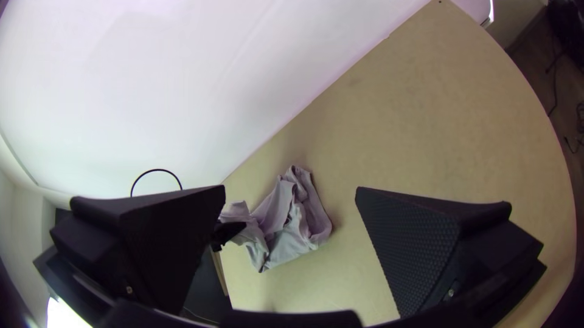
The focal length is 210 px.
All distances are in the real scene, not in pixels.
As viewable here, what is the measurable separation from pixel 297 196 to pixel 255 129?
0.795 ft

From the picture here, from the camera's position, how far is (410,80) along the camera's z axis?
34.5cm

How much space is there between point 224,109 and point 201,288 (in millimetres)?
1686

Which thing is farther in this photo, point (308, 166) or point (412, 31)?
point (308, 166)

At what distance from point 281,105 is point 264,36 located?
0.724 feet

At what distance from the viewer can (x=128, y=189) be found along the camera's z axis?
30.37 inches

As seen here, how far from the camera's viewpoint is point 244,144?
0.683m

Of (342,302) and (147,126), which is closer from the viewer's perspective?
(342,302)

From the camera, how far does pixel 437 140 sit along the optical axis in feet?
0.967

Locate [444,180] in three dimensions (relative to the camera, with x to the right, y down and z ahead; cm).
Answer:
(25.5, 6.9, 27.3)

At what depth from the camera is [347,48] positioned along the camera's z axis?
0.439 meters

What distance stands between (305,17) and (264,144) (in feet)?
1.420

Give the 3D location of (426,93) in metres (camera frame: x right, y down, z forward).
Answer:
(0.248, -0.083, 0.318)

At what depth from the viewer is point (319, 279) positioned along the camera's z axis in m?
0.425

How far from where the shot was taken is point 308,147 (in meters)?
0.534

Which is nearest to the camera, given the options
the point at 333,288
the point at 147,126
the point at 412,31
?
the point at 412,31

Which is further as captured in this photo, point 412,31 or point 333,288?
point 333,288

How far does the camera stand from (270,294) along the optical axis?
546mm

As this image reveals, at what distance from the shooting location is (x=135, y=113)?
1.422 ft

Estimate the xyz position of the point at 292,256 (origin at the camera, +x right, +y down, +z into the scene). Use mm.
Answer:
(4, 320, 505)

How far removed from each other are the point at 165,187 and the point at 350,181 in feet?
2.742

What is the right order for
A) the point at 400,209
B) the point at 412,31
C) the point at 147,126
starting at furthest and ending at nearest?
1. the point at 147,126
2. the point at 412,31
3. the point at 400,209
